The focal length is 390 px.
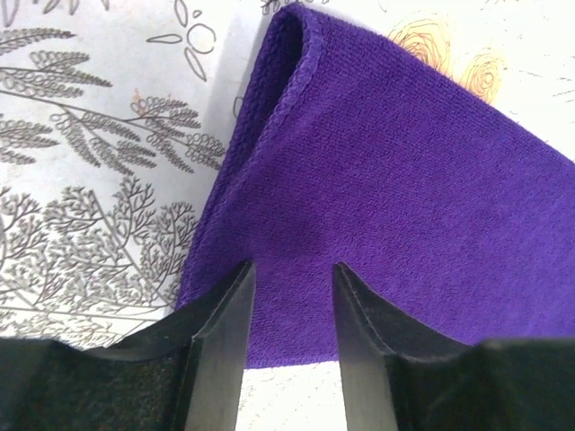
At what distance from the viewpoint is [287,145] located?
0.134 m

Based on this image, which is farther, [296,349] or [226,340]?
[296,349]

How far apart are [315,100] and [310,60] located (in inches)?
0.65

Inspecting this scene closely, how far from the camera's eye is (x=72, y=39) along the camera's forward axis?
9.9cm

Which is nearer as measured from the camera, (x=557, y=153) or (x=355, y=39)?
(x=355, y=39)

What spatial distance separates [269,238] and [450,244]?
0.359 ft

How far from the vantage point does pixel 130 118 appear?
11.3 cm

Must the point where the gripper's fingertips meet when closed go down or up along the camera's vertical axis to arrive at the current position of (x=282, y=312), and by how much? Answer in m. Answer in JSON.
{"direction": "down", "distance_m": 0.022}

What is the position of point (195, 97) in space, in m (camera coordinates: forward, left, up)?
(0.118, 0.028, 0.036)

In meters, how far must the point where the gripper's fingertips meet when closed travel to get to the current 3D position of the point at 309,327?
0.048

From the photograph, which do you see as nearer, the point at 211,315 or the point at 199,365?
the point at 199,365

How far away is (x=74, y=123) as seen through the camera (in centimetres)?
10.7

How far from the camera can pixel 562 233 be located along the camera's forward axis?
256 mm

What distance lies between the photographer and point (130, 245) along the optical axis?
5.11 inches

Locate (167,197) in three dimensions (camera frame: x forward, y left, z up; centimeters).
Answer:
(12.8, 3.9, 0.6)

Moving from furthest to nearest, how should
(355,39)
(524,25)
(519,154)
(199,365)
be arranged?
(519,154)
(524,25)
(355,39)
(199,365)

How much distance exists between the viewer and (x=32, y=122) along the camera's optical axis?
4.06 inches

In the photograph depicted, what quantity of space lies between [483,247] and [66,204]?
0.209m

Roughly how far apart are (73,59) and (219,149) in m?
0.047

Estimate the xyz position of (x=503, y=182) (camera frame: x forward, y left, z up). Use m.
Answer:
(0.200, -0.114, 0.017)

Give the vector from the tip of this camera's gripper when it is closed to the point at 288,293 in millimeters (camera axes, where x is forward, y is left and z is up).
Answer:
(19, 1, -13)

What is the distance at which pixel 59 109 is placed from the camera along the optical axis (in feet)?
0.343

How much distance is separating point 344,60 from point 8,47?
3.59 inches

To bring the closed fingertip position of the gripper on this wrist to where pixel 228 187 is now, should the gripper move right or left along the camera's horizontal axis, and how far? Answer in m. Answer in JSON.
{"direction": "left", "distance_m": 0.022}

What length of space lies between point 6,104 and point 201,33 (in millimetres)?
54

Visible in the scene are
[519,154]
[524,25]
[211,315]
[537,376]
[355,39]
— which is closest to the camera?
[537,376]

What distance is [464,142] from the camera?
0.173 m
